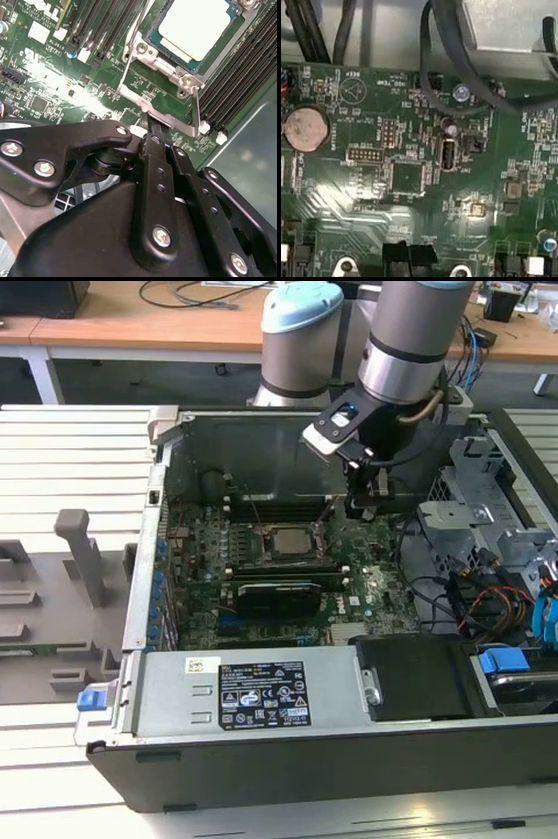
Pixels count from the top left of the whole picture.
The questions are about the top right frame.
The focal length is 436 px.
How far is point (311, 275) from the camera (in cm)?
21.2
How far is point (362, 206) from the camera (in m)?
0.21
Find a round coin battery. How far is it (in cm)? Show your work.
Location: (305, 125)
Endpoints: (289, 113), (321, 144)
Size in the image = sqrt((321 - 289)^2 + (144 - 113)^2) = 45 px
Physical size: about 2.1 cm
Distance from the camera = focal length * physical size / size in the image = 436 * 2.1 / 45 = 20.3 cm
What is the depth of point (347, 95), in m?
0.21
